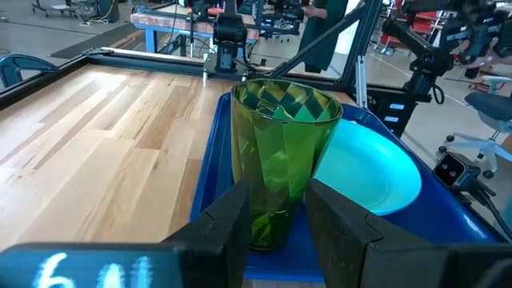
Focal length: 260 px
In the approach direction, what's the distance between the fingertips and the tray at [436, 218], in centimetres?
20.1

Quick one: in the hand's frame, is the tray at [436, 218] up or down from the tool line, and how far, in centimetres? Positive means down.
15.8

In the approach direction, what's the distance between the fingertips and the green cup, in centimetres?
14.4

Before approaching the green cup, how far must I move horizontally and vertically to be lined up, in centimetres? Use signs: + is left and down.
-1.5, -0.1

